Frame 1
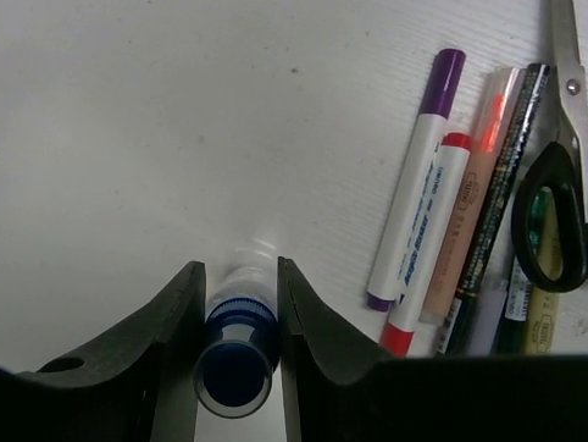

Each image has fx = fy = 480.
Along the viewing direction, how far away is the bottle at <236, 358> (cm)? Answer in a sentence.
The depth of the bottle at <236, 358> is 10.6 cm.
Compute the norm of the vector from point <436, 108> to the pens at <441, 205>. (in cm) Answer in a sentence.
Measured in 3D, the distance from point <436, 108> to the pens at <441, 205> is 4.4 cm.
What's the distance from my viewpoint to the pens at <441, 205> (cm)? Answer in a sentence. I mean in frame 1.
Seen from the camera, the pens at <441, 205> lies at a depth of 21.9 cm.
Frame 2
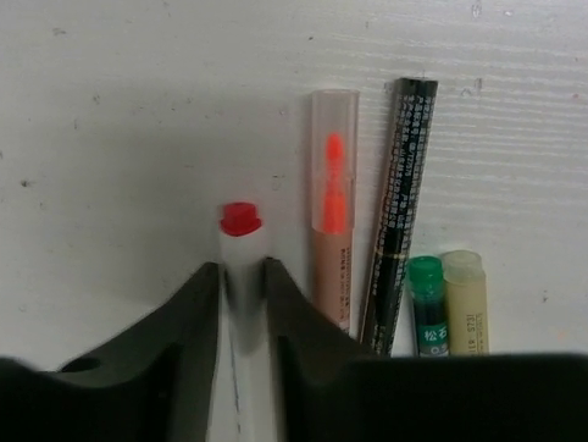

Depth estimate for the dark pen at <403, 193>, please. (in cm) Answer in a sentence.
The distance from the camera to the dark pen at <403, 193> is 13.5 cm.
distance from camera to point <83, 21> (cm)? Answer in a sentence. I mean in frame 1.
The distance between the lens and point <83, 21> is 23.7 cm.
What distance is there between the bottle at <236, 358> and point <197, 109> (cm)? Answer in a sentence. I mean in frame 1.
The Euclidean distance from the bottle at <236, 358> to point <197, 109> measures 15.9 cm.
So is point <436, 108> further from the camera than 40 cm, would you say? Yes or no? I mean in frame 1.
No
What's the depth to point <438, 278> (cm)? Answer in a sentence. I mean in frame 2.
Point <438, 278> has a depth from the camera of 14.4 cm.
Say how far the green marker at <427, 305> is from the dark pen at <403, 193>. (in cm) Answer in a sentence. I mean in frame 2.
distance from the green marker at <427, 305> to the dark pen at <403, 193> is roughly 3.6 cm
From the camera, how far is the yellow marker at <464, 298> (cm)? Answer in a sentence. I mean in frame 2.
The yellow marker at <464, 298> lies at roughly 14.5 cm from the camera.
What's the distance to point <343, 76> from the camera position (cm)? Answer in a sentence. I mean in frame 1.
Point <343, 76> lies at roughly 22.8 cm from the camera.
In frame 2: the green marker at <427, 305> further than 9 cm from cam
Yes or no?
Yes
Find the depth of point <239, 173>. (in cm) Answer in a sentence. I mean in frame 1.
The camera is separated from point <239, 173> by 23.5 cm.
